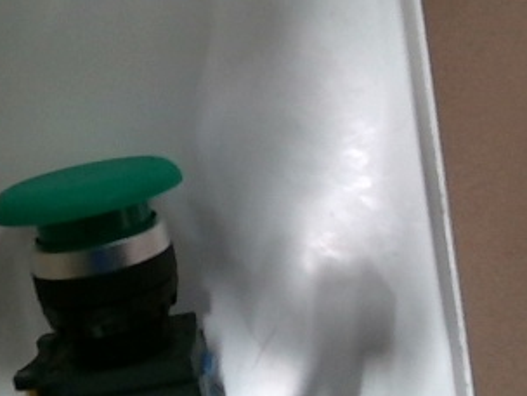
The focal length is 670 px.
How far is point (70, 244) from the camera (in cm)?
13.3
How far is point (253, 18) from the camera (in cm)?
15.8
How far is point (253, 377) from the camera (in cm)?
16.9
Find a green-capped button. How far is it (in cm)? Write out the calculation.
Location: (84, 205)
Edge pixels: (6, 225), (179, 182)
Size in the image = sqrt((179 - 6)**2 + (225 - 182)**2) = 178 px
True size ~ 3.6 cm
Distance = focal length * true size / size in the image = 670 * 3.6 / 178 = 13.6 cm
